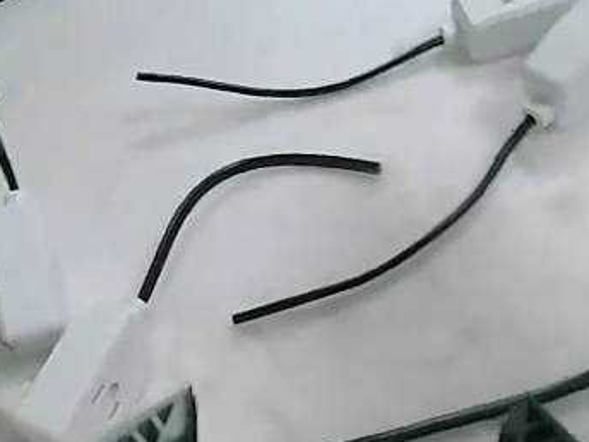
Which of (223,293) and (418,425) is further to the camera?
(223,293)

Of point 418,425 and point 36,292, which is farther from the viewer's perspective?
point 36,292

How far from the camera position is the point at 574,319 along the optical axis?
0.221 meters

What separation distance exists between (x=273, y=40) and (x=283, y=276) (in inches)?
3.86

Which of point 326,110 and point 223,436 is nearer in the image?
point 223,436

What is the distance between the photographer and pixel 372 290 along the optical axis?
235 millimetres

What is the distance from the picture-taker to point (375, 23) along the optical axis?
0.946 ft

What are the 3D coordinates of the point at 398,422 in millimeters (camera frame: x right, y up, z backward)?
(28, -55, -214)

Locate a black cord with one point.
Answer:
[480, 410]

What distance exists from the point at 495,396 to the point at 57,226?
0.154 metres

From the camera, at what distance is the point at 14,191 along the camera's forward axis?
27.2 centimetres

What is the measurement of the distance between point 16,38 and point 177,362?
166 millimetres

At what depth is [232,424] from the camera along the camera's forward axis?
0.221 m

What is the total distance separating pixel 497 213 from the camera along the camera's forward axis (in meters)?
0.242

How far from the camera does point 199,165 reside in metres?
0.271

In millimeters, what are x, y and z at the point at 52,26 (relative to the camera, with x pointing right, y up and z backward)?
(-100, 80, -318)

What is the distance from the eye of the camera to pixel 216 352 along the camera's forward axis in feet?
0.766

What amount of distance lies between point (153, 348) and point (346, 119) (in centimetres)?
10.1
